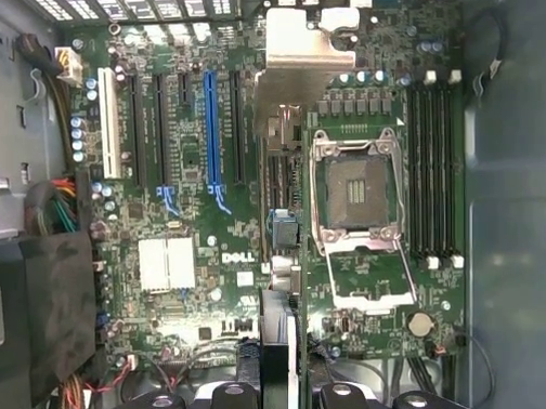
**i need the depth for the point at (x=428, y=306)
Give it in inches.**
14.2 in

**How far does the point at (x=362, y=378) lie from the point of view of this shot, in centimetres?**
36.9 cm

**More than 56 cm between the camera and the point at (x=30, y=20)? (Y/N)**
N

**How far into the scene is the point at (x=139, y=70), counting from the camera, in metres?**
0.346 m

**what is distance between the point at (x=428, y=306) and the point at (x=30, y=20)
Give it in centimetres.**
38.0 cm

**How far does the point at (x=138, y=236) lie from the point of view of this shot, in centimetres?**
34.7 cm

